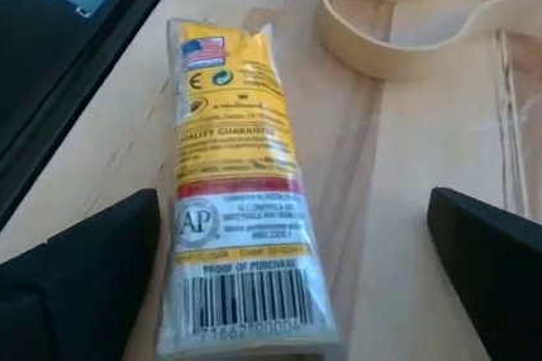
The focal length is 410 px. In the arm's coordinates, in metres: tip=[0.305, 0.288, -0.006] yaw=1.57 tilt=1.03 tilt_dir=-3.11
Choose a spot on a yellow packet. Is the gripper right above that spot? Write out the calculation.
Yellow packet: pixel (236, 179)
Spot straight below the gripper: (303, 202)
Gap right in the image ≈ -0.016 m
Gap up in the image ≈ -0.003 m
Image right, in the arm's axes = (cos(yaw), sin(yaw)) = (cos(1.57), sin(1.57)) = (0.001, 1.000)
Image up, in the arm's axes = (-sin(yaw), cos(yaw)) = (-1.000, 0.001)
Move = gap right · image right + gap up · image up = -0.016 · (0.001, 1.000) + (-0.003) · (-1.000, 0.001) = (0.003, -0.016) m
Goal = tip + move = (0.305, 0.288) + (0.003, -0.016) = (0.308, 0.272) m
Distance to move = √(0.003² + (-0.016)²) = 0.016 m
Lined up (within 0.02 m)? 0.016 < 0.02, so yes
